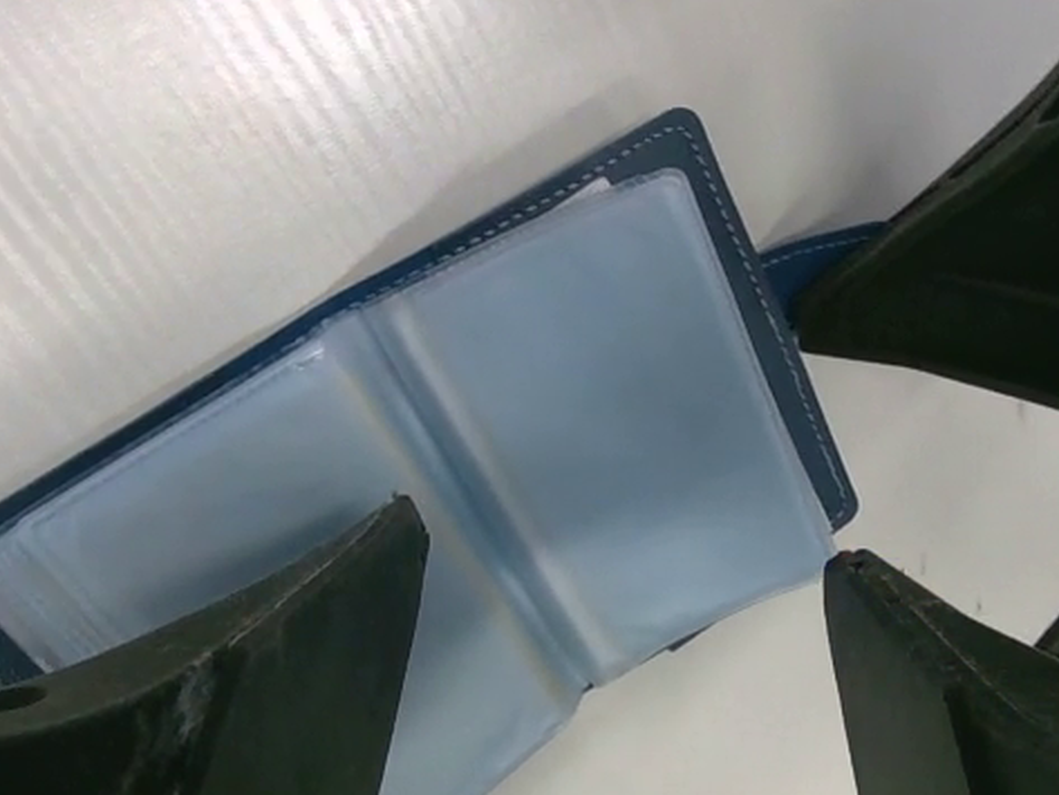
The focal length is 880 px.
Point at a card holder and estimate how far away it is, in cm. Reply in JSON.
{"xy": [560, 381], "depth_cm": 17.1}
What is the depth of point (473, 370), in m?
0.162
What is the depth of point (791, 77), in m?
0.206
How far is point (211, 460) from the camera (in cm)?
13.9
